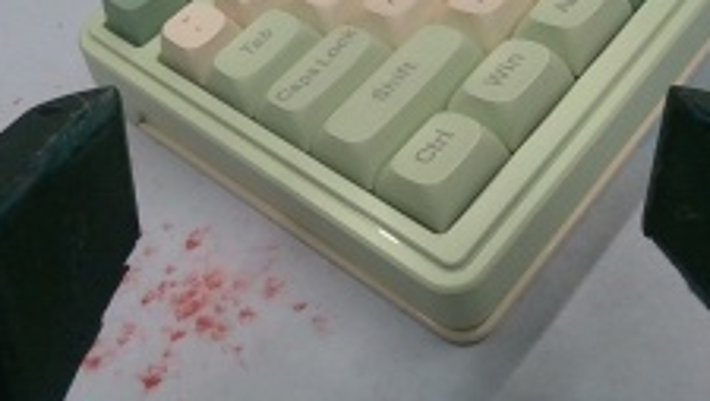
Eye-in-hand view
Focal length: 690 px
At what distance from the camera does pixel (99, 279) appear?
About 9.3 cm.

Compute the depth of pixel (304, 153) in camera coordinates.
Close to 15.1 cm.

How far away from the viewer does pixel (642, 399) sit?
12.4 cm from the camera.

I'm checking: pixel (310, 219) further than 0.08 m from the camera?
yes

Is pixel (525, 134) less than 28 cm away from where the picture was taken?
yes

